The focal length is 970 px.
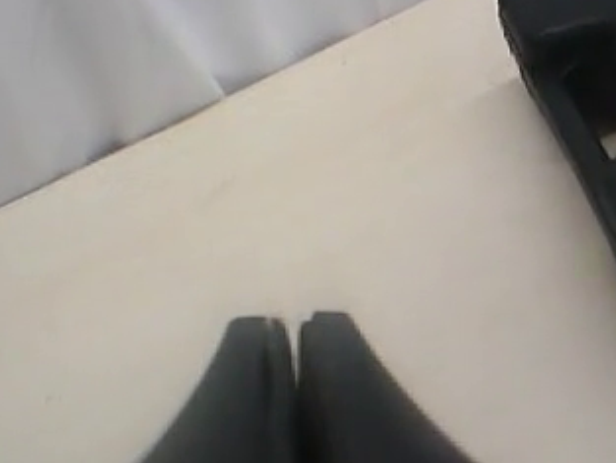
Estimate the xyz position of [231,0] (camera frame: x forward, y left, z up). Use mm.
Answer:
(666, 54, 161)

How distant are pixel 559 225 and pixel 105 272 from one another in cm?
26.7

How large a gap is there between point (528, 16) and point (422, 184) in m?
0.101

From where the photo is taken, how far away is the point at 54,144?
0.696 metres

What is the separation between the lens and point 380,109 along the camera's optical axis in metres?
0.598

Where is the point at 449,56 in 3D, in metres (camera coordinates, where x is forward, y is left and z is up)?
(0.619, -0.091, 0.113)

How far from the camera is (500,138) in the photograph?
0.520 metres

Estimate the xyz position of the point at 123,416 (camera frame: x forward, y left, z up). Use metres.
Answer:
(0.458, 0.086, -0.086)

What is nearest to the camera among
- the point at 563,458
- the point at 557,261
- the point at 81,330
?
the point at 563,458

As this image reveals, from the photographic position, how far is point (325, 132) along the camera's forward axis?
0.602m

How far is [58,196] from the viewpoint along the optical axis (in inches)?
26.74

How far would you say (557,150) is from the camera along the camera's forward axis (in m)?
0.492

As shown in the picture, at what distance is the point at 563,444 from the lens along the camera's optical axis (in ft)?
1.143

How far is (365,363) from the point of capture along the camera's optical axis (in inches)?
3.98

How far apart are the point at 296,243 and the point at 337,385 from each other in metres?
0.420

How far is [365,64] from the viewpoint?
0.657 meters

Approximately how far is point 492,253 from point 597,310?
65mm

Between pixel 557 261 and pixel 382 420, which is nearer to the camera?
pixel 382 420

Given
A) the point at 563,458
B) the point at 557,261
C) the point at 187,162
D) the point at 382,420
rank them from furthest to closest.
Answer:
1. the point at 187,162
2. the point at 557,261
3. the point at 563,458
4. the point at 382,420

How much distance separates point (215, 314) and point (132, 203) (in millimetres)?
162

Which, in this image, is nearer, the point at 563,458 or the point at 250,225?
the point at 563,458

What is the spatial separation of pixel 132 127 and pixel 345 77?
0.535 ft
